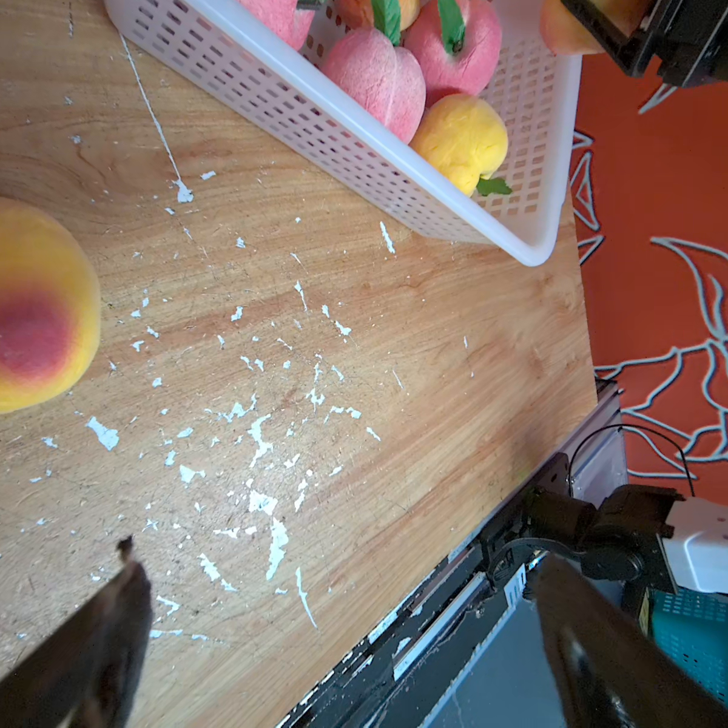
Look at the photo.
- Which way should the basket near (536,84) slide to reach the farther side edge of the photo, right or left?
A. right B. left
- B.
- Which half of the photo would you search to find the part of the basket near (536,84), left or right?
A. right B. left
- A.
